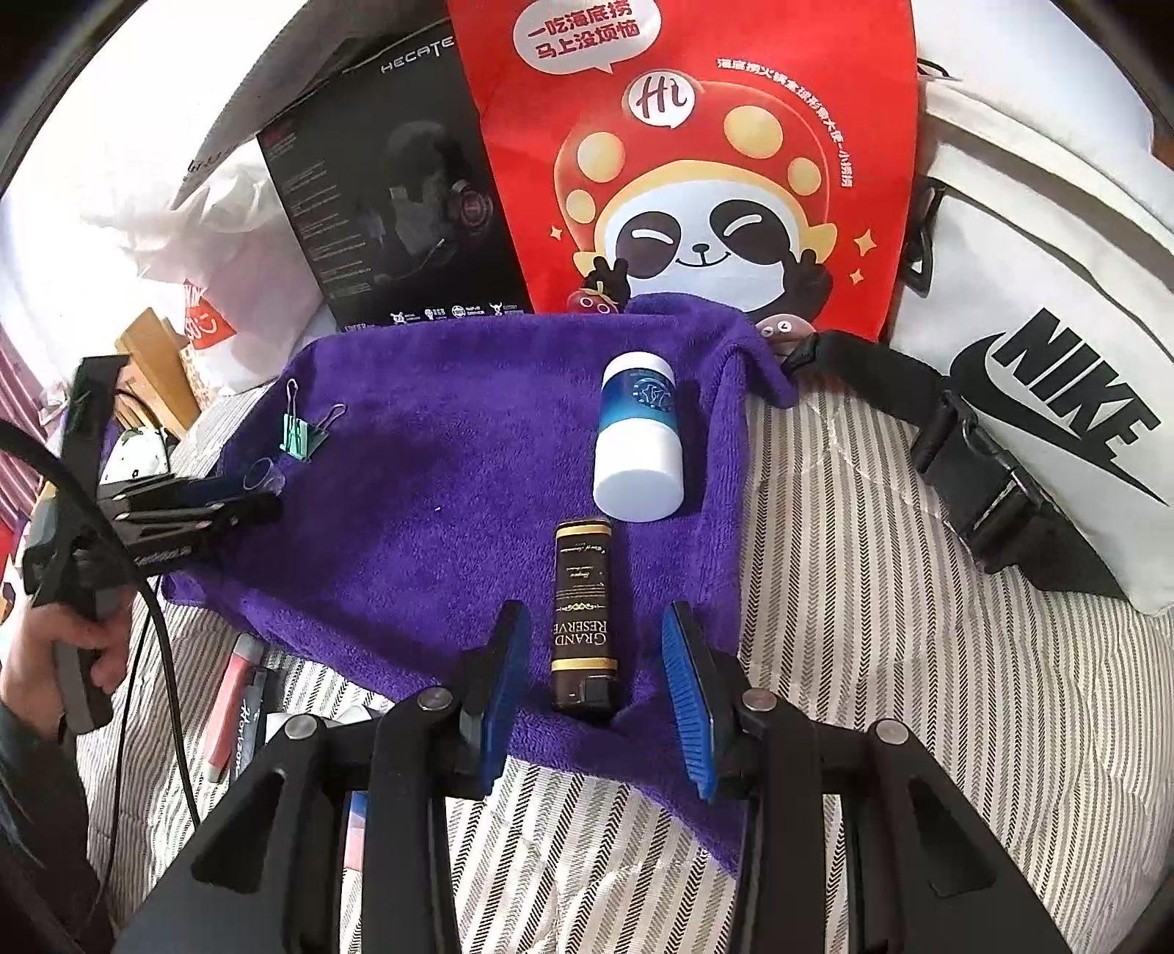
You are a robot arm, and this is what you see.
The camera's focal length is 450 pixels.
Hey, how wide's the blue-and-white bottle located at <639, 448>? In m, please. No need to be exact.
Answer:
0.03 m
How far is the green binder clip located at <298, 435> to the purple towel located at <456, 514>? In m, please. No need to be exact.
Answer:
0.15 m
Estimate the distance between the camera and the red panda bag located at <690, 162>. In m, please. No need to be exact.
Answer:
0.17 m
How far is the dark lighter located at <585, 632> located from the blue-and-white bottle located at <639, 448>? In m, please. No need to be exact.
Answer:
0.07 m
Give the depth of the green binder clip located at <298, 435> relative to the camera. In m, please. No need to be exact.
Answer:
0.26 m
